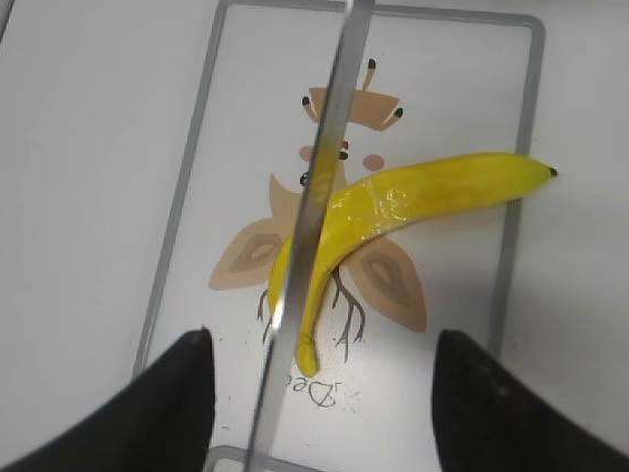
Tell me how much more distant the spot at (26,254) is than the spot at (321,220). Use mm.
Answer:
75 mm
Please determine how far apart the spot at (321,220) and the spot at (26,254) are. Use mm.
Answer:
223 mm
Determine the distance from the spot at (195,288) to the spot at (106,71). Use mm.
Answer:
176 mm
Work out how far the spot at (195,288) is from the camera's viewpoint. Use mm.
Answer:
358 mm
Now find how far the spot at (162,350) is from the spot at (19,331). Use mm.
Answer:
110 mm
